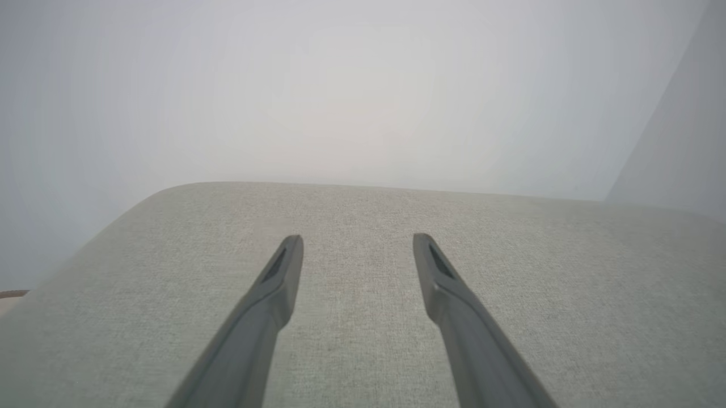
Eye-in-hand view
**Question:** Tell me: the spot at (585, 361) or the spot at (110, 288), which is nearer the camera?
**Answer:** The spot at (585, 361)

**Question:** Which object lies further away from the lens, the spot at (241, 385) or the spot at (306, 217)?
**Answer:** The spot at (306, 217)

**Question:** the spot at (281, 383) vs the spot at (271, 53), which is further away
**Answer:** The spot at (271, 53)

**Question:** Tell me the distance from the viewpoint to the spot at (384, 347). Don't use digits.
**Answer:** Eight inches

